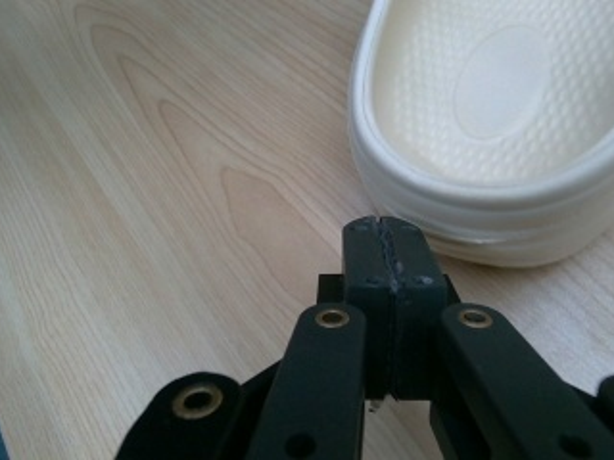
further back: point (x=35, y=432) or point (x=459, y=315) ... point (x=35, y=432)
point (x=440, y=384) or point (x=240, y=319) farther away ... point (x=240, y=319)
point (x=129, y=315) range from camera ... 167 millimetres
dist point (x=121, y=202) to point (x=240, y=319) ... 83 millimetres
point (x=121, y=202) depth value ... 192 millimetres
